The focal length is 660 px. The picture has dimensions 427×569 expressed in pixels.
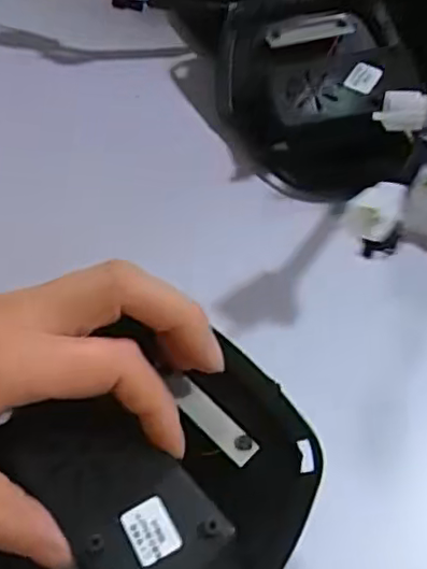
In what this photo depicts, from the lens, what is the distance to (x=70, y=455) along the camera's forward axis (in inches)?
10.09

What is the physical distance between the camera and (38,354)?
237 millimetres

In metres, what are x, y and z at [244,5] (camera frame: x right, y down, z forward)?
(0.019, -0.167, 0.391)

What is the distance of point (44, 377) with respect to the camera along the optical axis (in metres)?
0.236

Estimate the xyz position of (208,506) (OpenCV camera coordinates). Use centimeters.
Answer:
(-0.2, 8.2, 24.7)

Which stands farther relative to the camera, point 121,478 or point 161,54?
point 161,54

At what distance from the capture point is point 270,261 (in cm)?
35.4

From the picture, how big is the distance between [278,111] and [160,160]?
6.17 inches

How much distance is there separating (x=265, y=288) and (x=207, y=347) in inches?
3.73

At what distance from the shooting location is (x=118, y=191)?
0.533 m

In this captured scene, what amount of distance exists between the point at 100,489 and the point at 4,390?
5.3cm

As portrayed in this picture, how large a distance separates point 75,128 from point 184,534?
1.080ft

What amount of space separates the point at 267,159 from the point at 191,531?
0.206 meters

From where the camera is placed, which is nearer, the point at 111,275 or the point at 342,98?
the point at 111,275

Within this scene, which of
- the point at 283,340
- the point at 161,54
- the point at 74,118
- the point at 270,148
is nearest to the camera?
the point at 283,340

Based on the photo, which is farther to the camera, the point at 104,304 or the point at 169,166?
the point at 169,166

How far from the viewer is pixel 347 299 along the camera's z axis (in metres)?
0.341

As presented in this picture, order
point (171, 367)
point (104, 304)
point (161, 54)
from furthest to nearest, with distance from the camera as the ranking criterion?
point (161, 54), point (171, 367), point (104, 304)

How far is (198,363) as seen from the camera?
0.843 ft

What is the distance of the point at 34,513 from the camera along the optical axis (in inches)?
9.44

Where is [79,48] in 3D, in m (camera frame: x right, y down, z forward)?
(-0.089, -0.156, 0.430)

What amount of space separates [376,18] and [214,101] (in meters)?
0.111

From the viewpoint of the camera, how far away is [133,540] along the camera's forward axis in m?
0.240
